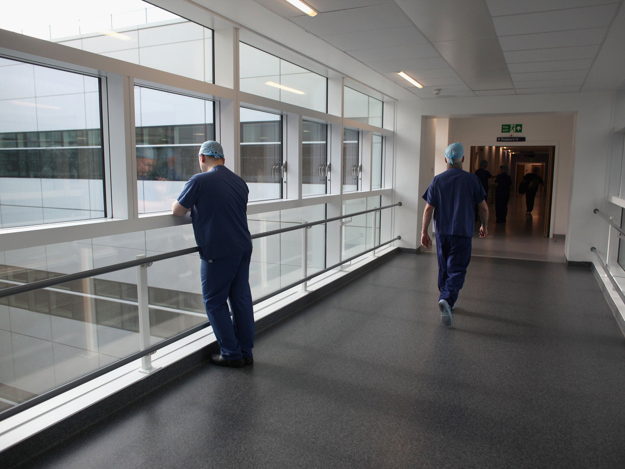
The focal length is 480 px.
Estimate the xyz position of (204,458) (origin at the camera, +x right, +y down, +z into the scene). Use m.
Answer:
(-0.53, 1.10, 2.36)

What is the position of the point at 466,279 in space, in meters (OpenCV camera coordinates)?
(2.02, 0.59, 6.32)

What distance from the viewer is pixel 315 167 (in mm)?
6242

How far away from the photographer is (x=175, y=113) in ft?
12.6

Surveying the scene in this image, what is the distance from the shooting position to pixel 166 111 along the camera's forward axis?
12.3ft

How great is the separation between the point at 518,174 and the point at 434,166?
14727 millimetres

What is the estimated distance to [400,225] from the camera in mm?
8382

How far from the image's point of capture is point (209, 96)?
3.94 m

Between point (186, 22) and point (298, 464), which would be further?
point (186, 22)

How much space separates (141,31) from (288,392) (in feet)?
8.93

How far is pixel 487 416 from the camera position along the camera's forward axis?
2799 mm

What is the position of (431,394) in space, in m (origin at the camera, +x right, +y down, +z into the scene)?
(0.76, 1.02, 3.07)

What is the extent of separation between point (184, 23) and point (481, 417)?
355cm

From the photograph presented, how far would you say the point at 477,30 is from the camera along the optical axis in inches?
156

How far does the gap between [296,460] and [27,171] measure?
2176 mm

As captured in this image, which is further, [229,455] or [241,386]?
[241,386]

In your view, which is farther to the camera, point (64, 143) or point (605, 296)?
point (605, 296)

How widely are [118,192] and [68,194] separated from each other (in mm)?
315

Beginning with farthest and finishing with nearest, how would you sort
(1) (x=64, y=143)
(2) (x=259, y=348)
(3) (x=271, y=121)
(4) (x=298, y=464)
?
(3) (x=271, y=121), (2) (x=259, y=348), (1) (x=64, y=143), (4) (x=298, y=464)

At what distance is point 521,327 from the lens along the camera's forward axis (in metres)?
4.41

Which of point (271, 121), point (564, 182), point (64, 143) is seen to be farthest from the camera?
point (564, 182)

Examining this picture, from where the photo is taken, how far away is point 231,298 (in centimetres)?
343

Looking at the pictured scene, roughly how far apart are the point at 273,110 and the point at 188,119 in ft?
3.88
